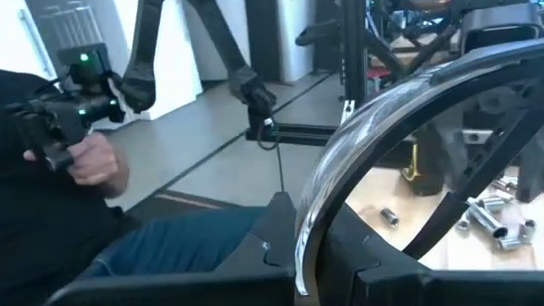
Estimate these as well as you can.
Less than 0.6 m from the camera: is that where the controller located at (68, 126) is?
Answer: Yes
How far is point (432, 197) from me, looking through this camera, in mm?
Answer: Roughly 486 mm
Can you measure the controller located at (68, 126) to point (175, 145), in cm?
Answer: Roughly 277 cm
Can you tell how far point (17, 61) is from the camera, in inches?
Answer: Roughly 115 in
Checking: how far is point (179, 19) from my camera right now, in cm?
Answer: Roughly 393 cm
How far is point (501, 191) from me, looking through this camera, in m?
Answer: Roughly 0.47 m
